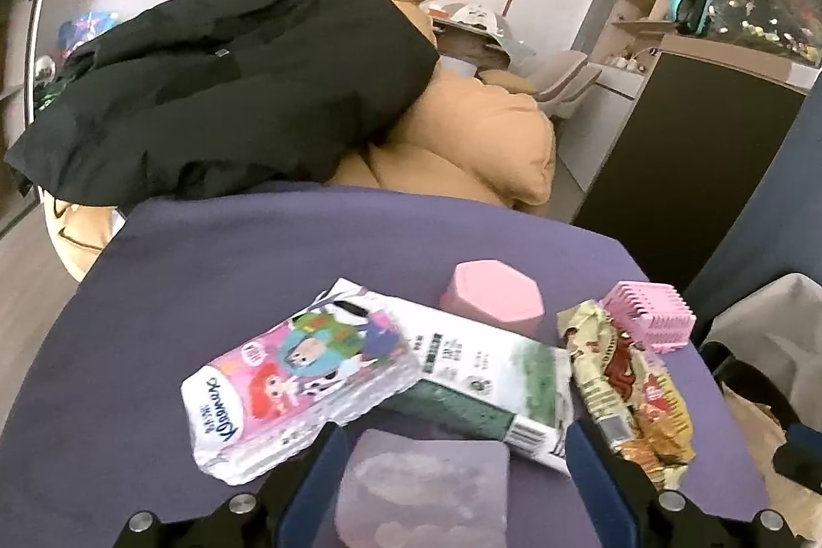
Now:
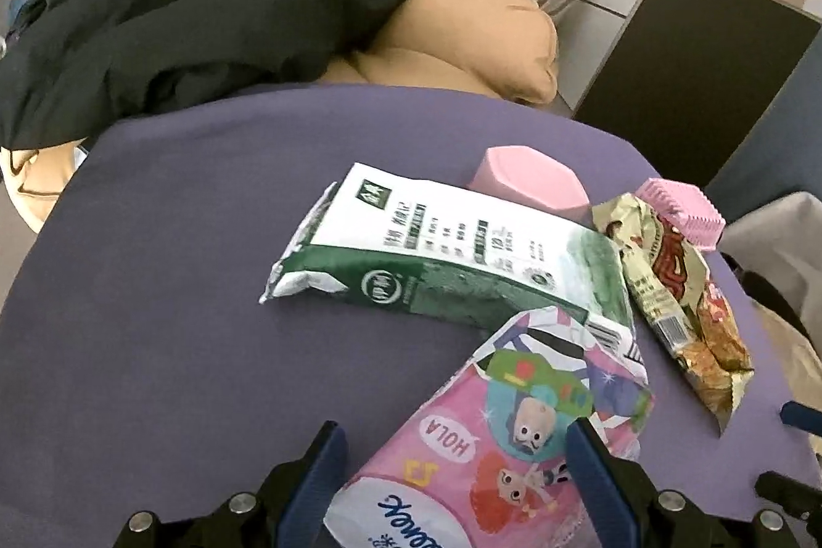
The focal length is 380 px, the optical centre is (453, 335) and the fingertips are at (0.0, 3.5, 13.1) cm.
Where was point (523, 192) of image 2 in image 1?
[480, 308]
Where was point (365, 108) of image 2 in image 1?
[361, 213]
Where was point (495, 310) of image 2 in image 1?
[436, 410]
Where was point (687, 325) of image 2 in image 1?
[631, 423]
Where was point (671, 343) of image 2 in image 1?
[611, 440]
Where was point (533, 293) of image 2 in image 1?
[466, 399]
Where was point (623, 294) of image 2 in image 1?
[556, 399]
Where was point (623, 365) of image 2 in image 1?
[545, 461]
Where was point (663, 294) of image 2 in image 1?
[609, 395]
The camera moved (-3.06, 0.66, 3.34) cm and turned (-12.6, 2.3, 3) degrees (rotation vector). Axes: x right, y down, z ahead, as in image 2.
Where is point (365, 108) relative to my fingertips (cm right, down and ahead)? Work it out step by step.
Match in image 1: (361, 213)
Lens distortion: too large to triangulate
Depth ≈ 24.6 cm
Right of the camera ≈ -6.7 cm
Down from the camera ≈ -17.2 cm
From the fingertips = (right, down, depth) - fingertips = (-6.7, -17.2, 24.6) - (0.0, 3.5, 13.1) = (-6.7, -20.7, 11.5) cm
Is that point where the fingertips would close? no
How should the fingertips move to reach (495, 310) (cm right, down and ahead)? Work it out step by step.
Match in image 1: (436, 410)
Lens distortion: small
Corrected for the turn = (436, 410) rotated by (12.6, -2.3, -3) degrees = (423, 327)
Disparity in x = 423 - 495 = -72 px
Pixels from centre = 423 - 453 = -30 px
Depth = (focal length × move right - pixels from centre × move ahead) / disparity = (380 × (-3.06) - (-30) × 3.34) / (-72) = (-1162.8 - (-100.2)) / (-72) = -1062.6 / (-72) = 14.8 cm
Right of the camera = (x - centre x) × depth / focal length = (495 - 453) × 14.8 / 380 = 1.6 cm
Down from the camera = (y - centre y) × depth / focal length = (310 - 335) × 14.8 / 380 = -1.0 cm
From the fingertips = (right, down, depth) - fingertips = (1.6, -1.0, 14.8) - (0.0, 3.5, 13.1) = (1.6, -4.5, 1.7) cm
Is that point where the fingertips would close? no
